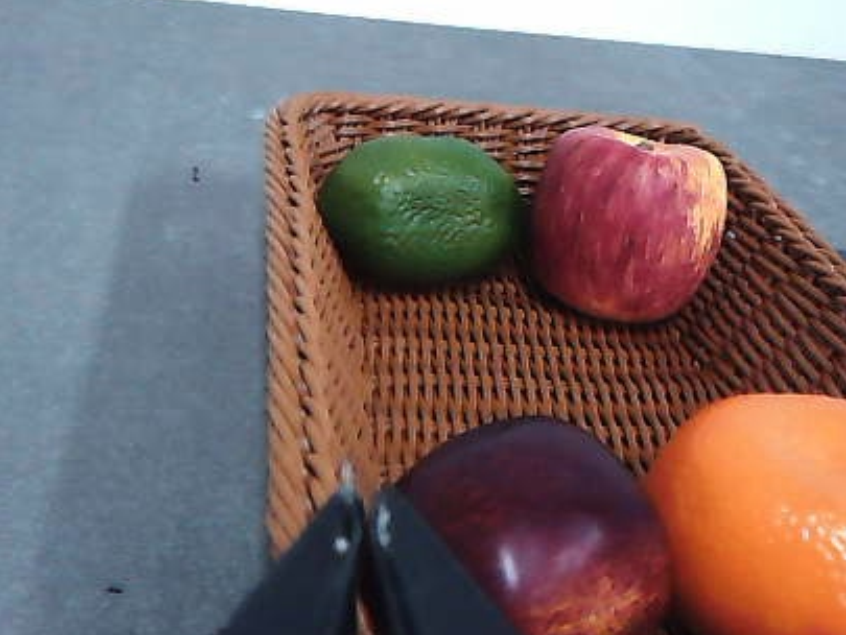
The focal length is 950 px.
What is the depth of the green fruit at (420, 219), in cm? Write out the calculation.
Physical span ≈ 5.8 cm
Edge pixels: (420, 136), (420, 287)
Span in pixels = 287 - 136 = 151 px
Depth = focal length · physical span / span in pixels = 950 · 5.8 / 151 = 36.5 cm
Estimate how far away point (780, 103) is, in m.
0.672
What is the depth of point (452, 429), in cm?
31.1
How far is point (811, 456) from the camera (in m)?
0.226
